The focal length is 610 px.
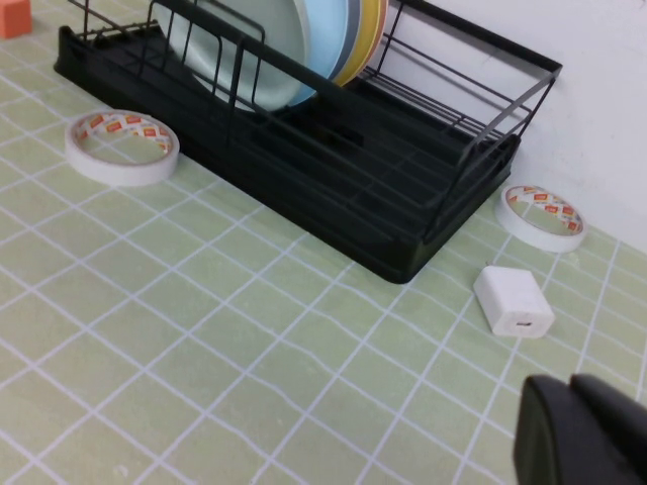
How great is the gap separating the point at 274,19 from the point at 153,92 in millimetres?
136

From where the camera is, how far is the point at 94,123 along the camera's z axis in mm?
538

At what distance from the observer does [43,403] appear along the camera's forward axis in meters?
0.34

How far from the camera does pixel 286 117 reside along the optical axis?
60.8cm

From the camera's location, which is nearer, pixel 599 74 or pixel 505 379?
pixel 505 379

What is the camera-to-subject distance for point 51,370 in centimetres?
36.0

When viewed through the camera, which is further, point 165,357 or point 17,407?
point 165,357

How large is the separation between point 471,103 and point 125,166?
0.40m

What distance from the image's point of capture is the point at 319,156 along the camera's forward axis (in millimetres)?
568

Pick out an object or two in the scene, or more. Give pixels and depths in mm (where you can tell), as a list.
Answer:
- plate [226,44]
- charger [515,299]: 484 mm

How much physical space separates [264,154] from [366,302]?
16.5 cm

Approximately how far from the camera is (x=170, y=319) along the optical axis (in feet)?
1.35

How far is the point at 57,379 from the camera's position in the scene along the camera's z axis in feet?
1.17

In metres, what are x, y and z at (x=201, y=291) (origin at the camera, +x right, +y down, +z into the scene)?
(-0.085, 0.025, 0.436)

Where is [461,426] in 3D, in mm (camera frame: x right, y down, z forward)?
(94, 115, 413)

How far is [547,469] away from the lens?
9.8cm

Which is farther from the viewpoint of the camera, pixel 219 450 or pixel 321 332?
pixel 321 332

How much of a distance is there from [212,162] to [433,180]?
0.21m
